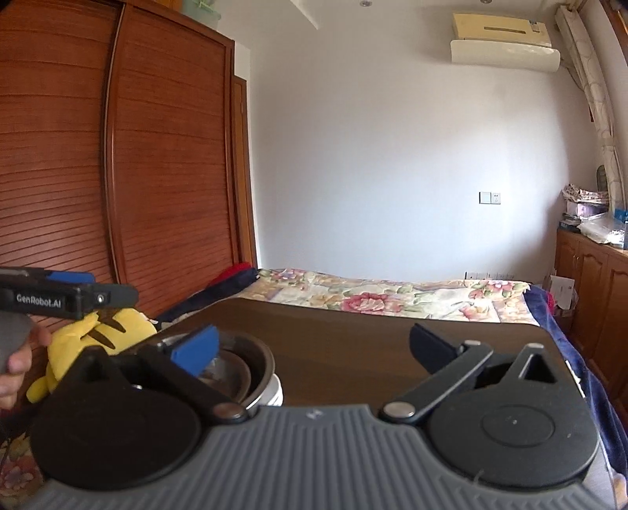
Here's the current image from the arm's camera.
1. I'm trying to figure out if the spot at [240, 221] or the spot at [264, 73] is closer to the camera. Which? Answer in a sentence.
Between the spot at [240, 221] and the spot at [264, 73], the lens is nearest to the spot at [240, 221].
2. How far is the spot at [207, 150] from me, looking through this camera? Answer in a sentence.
The spot at [207, 150] lies at roughly 1.20 metres from the camera.
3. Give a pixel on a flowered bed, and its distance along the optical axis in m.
[393, 294], 1.28 metres
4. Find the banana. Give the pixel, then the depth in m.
There isn't a banana in this view.
